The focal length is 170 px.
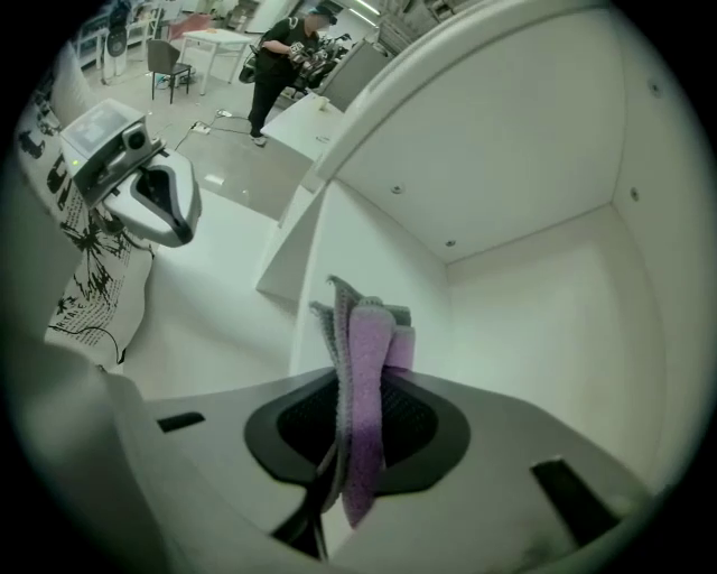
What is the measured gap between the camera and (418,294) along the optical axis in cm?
19.9

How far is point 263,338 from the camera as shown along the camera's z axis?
0.478 metres

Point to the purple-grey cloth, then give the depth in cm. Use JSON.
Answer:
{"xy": [365, 380], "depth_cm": 8.7}

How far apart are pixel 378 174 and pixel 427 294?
0.156 metres

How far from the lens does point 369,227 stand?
165 mm

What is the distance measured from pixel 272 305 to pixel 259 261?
159 mm

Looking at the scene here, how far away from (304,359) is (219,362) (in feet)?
1.619

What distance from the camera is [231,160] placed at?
107.0cm

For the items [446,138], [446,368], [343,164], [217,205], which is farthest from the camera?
[217,205]

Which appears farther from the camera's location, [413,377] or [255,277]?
[255,277]

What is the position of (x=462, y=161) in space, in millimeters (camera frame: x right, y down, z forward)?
(98, -117, 125)

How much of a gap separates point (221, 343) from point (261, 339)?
0.122 m

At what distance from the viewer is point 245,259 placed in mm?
500

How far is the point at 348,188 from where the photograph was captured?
161 millimetres

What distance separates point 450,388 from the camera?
0.066 meters

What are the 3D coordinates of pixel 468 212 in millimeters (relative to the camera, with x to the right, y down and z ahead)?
(138, -91, 181)

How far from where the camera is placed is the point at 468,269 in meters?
0.257

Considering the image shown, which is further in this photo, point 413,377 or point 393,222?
point 393,222
